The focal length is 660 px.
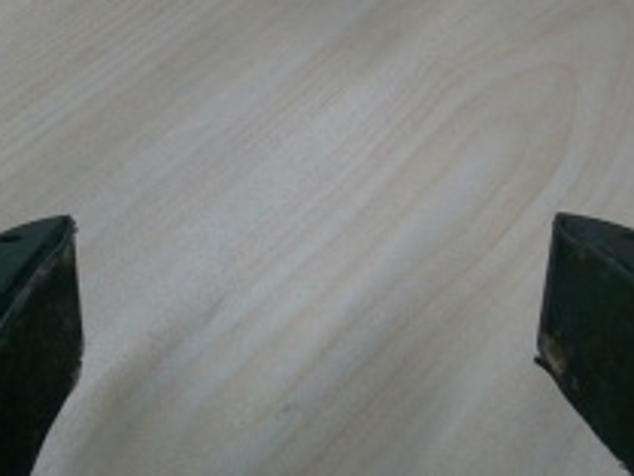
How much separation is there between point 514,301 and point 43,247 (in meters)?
0.093

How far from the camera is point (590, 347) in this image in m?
0.092

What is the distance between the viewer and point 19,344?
0.237ft

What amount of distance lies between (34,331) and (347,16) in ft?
0.401

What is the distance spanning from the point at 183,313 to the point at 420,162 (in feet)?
0.206

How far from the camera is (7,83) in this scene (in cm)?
14.6

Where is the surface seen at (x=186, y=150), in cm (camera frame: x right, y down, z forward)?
(-2.9, -2.0, 14.4)

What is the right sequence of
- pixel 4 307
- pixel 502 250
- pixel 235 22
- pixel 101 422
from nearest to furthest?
pixel 4 307, pixel 101 422, pixel 502 250, pixel 235 22

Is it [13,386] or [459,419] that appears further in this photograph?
[459,419]

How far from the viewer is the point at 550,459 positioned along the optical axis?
12.3 cm

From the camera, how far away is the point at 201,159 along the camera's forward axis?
143 millimetres

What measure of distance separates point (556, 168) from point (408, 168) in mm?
34

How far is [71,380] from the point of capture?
91 millimetres

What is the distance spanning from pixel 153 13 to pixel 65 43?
0.077ft

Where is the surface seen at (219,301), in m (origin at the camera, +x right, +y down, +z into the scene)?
(-0.019, 0.012, 0.128)

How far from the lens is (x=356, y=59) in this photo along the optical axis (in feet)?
0.532

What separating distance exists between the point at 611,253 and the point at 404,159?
0.220 ft

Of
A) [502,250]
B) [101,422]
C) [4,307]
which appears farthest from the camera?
[502,250]

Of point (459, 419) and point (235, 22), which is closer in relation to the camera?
point (459, 419)

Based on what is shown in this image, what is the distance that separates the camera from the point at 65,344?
0.086 meters

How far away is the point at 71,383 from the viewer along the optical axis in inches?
3.62

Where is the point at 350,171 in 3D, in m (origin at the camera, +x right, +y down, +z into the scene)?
(0.007, -0.015, 0.146)

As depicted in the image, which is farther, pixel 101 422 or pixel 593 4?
pixel 593 4
